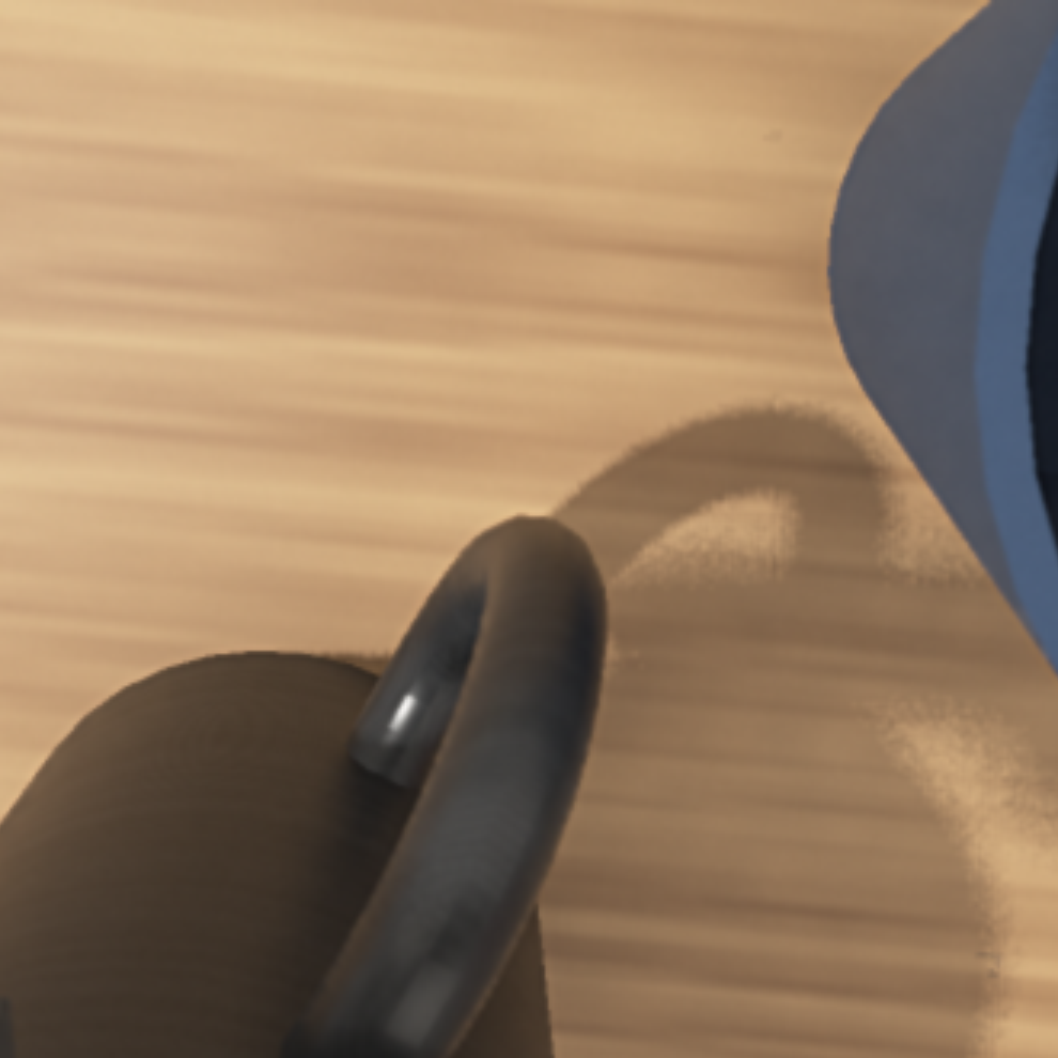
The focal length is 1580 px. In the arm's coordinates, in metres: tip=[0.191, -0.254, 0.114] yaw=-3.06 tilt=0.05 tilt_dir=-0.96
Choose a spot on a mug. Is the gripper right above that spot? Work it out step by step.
Mug: pixel (264, 870)
Spot straight below the gripper: (523, 596)
Offset right in the image ≈ -0.025 m
Offset up in the image ≈ -0.009 m
Image right, in the arm's axes = (cos(yaw), sin(yaw)) = (cos(-3.06), sin(-3.06)) = (-0.997, -0.082)
Image up, in the arm's axes = (-sin(yaw), cos(yaw)) = (0.082, -0.997)
Move = offset right × image right + offset up × image up = -0.025 × (-0.997, -0.082) + (-0.009) × (0.082, -0.997) = (0.024, 0.011) m
New position = tip + move = (0.191, -0.254) + (0.024, 0.011) = (0.215, -0.243) m
Length of the move = √(0.024² + 0.011²) = 0.026 m
Lined up (within 0.02 m)? 0.026 ≥ 0.02, so no
